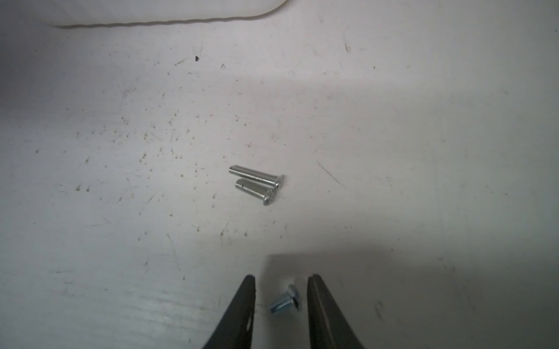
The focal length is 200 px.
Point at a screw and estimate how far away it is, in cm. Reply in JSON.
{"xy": [270, 179], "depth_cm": 11.6}
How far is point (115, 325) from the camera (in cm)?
10.2
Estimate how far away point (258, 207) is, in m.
0.115
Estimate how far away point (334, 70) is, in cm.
13.7
